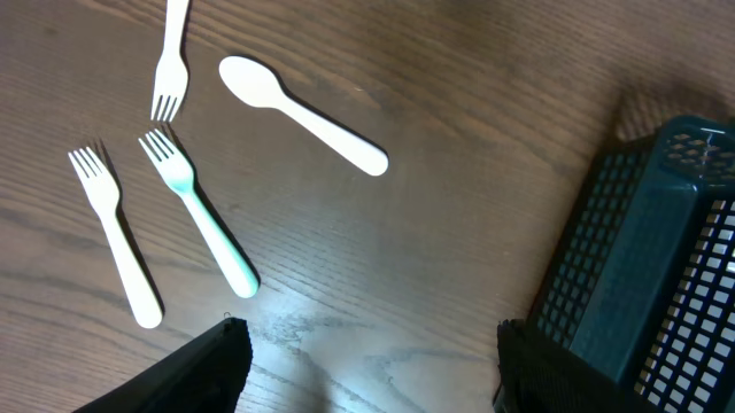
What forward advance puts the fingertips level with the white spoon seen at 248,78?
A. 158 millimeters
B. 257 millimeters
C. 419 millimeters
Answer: B. 257 millimeters
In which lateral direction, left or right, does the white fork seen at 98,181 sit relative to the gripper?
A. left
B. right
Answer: A. left
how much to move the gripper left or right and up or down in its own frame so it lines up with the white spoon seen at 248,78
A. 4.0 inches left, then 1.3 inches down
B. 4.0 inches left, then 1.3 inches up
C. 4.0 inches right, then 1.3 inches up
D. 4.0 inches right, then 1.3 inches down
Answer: B. 4.0 inches left, then 1.3 inches up
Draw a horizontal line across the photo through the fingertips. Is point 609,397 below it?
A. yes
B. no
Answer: A. yes
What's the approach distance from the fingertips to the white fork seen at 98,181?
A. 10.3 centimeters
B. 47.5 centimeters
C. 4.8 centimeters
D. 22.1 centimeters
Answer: D. 22.1 centimeters
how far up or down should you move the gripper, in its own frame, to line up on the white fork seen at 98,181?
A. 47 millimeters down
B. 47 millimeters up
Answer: A. 47 millimeters down
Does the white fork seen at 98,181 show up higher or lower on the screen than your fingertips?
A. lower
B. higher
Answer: B. higher
